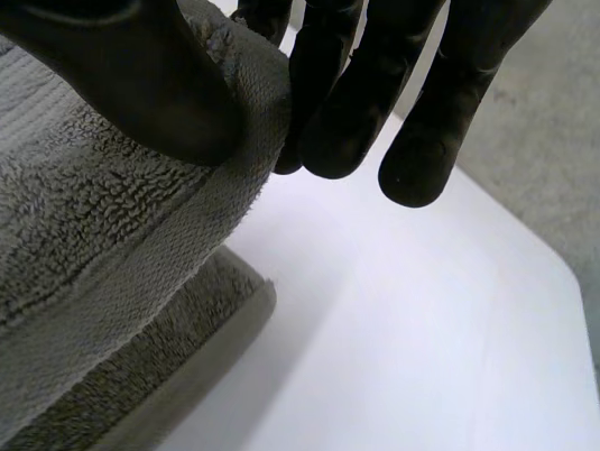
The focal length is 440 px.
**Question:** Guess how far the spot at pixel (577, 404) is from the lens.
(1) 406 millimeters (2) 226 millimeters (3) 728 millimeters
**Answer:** 1

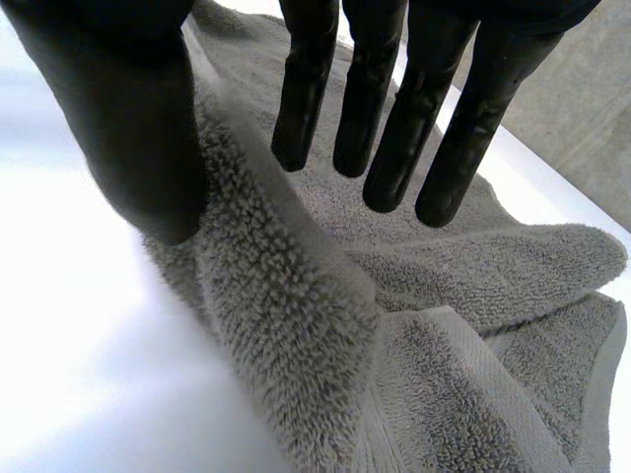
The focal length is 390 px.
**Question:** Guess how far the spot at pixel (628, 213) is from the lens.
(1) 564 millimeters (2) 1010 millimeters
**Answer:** 1

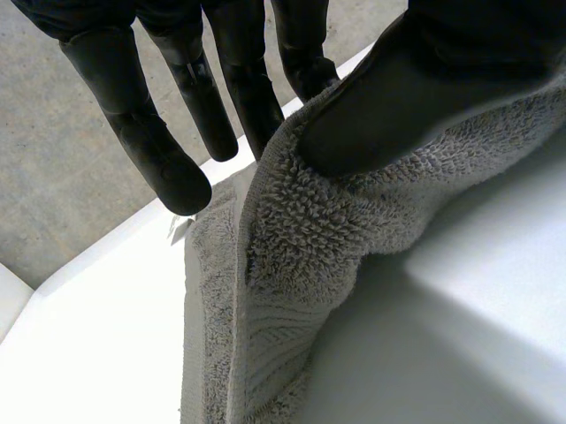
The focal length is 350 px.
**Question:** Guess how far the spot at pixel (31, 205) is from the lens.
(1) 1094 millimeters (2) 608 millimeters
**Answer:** 2

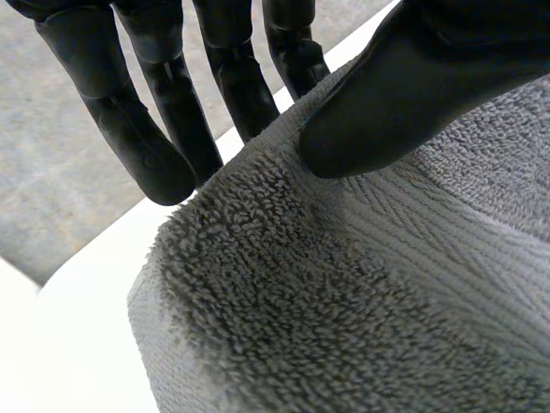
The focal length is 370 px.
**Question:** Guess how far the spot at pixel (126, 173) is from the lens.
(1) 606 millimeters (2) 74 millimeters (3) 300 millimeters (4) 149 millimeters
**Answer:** 1

